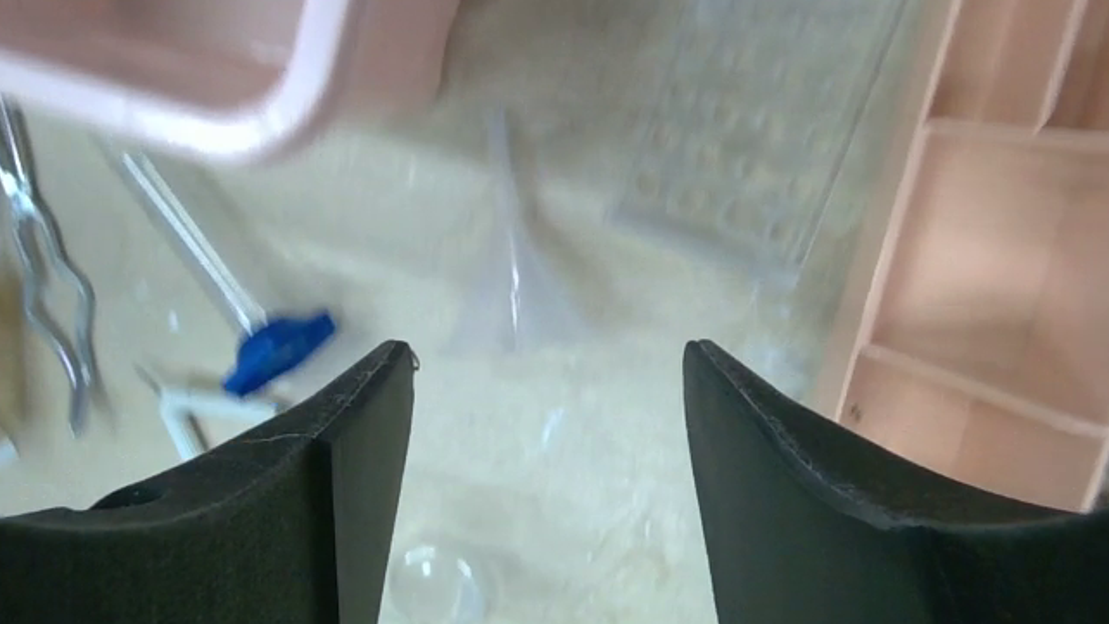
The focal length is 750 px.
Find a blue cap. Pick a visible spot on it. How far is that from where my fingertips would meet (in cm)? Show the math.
Where the fingertips would meet: at (546, 353), depth: about 15.0 cm
Blue cap: at (289, 337), depth: about 31.0 cm
Ahead = object depth - fingertip depth = 31.0 - 15.0 = 16.0 cm
Right of the fingertips: about -10.8 cm
Down from the fingertips: about 1.0 cm
Straight-line distance = sqrt(ahead^2 + right^2 + down^2) = sqrt(16.0^2 + (-10.8)^2 + 1.0^2) = 19.3 cm
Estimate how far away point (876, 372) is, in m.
0.298
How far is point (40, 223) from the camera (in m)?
0.361
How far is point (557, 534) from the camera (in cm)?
33.7
